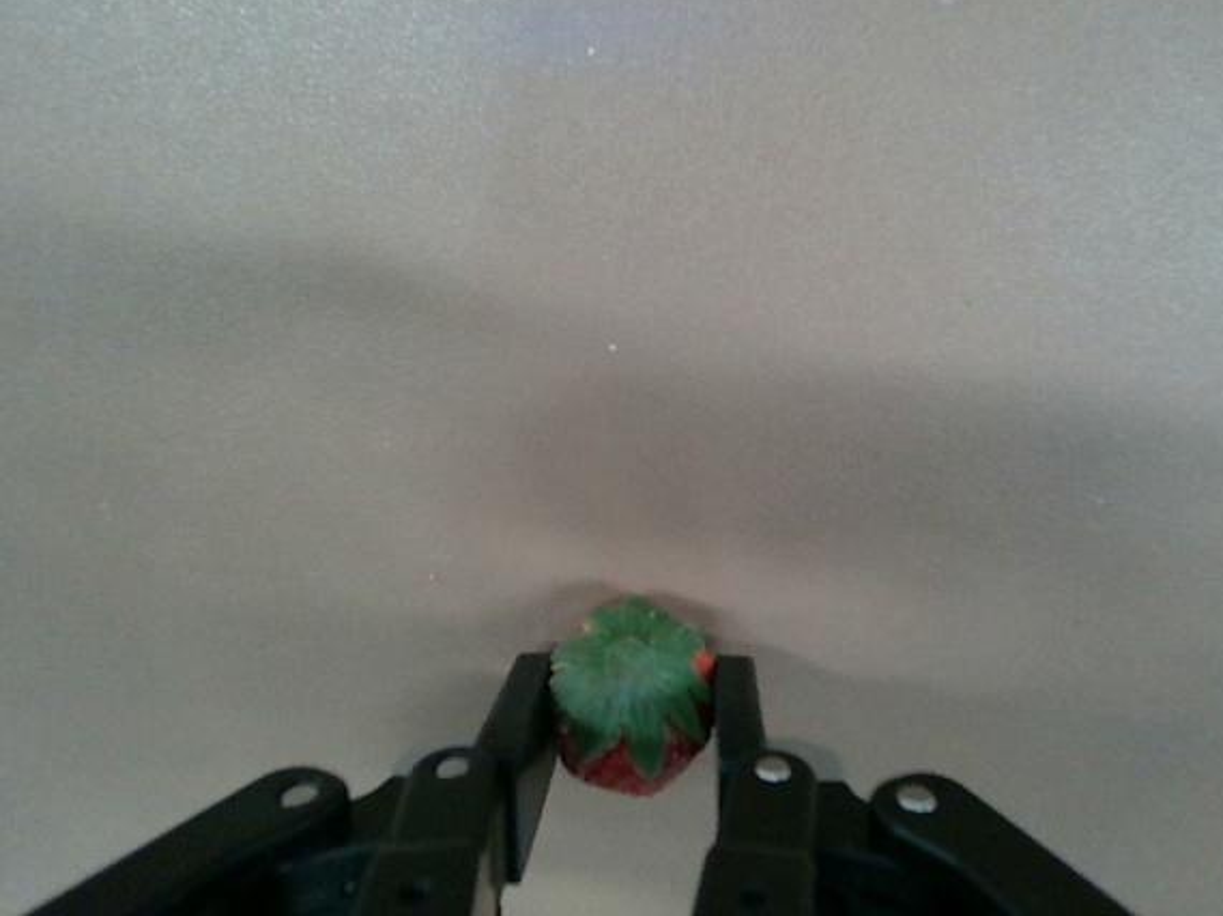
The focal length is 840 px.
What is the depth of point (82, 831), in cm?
16.6
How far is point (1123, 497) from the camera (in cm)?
15.9
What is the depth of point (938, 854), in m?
0.098
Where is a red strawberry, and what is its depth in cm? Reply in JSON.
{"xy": [632, 678], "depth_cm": 14.4}
